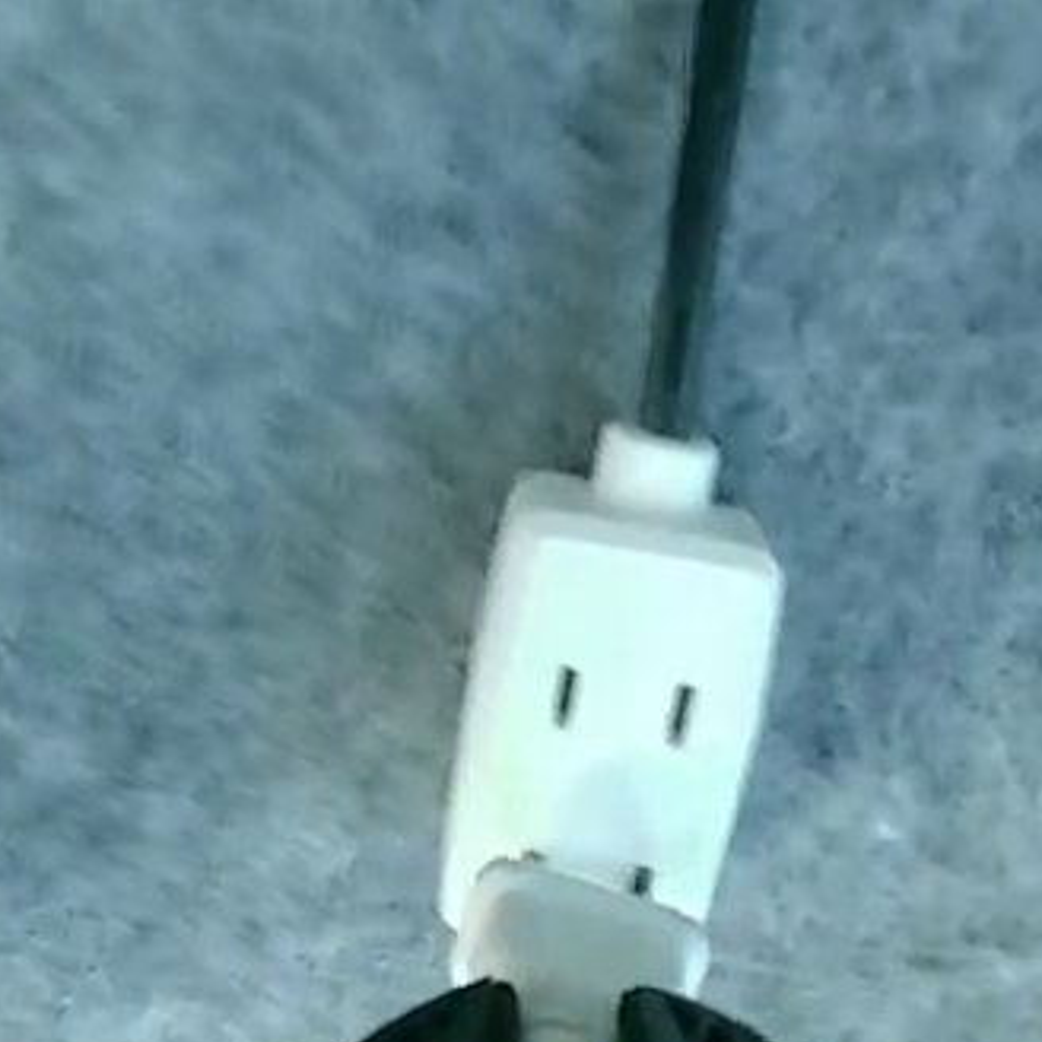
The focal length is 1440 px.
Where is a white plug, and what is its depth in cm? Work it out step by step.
Location: (617, 684)
Edge pixels: (470, 666), (764, 716)
Apparent size = √((764 - 470)² + (716 - 666)²) = 298 px
True size ≈ 3.0 cm
Distance = focal length · true size / apparent size = 1440 · 3.0 / 298 = 14.5 cm
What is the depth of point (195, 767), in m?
0.171
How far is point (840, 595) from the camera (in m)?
0.176
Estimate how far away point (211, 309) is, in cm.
14.9
